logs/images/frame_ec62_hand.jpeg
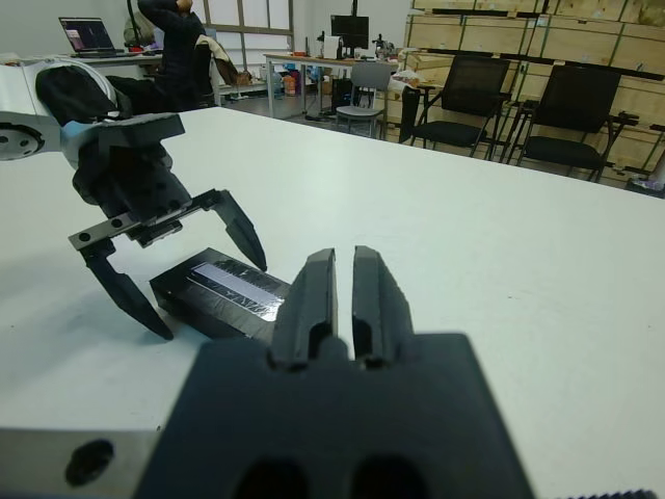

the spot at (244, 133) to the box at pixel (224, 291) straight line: 0.565 m
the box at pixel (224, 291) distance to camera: 0.224 m
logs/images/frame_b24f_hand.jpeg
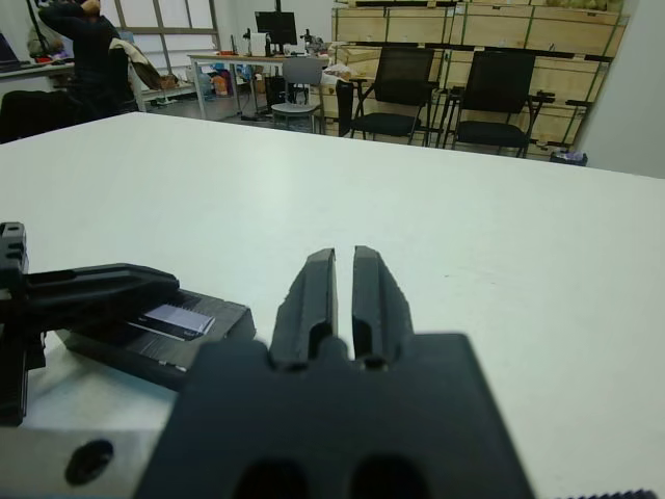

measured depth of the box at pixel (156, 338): 0.179 m
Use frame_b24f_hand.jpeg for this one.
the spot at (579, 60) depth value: 2.045 m
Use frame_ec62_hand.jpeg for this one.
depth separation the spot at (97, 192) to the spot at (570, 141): 1.933 m
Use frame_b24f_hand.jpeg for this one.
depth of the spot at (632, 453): 0.155 m
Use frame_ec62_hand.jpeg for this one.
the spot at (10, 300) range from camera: 0.238 m
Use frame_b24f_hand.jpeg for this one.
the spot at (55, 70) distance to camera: 2.003 m
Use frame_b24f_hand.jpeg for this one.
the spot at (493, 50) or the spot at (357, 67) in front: the spot at (493, 50)
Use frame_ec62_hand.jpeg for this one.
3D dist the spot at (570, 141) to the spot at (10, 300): 2.806 m
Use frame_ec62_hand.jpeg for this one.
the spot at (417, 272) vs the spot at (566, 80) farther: the spot at (566, 80)
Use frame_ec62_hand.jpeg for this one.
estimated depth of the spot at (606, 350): 0.227 m
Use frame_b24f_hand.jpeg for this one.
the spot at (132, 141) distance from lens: 0.595 m
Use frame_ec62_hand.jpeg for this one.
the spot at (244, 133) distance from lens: 0.677 m
